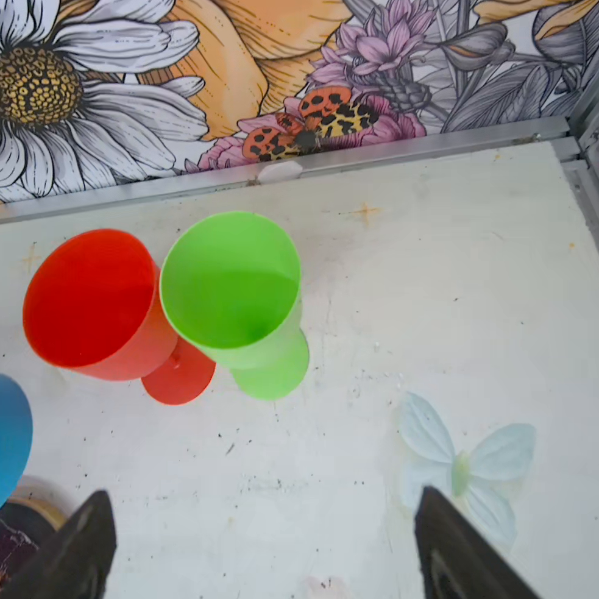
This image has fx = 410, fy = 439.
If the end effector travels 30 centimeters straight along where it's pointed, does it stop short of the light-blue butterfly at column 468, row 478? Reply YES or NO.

NO

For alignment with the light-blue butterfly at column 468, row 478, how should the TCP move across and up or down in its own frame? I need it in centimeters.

16.5 centimeters to the right, 19.1 centimeters down

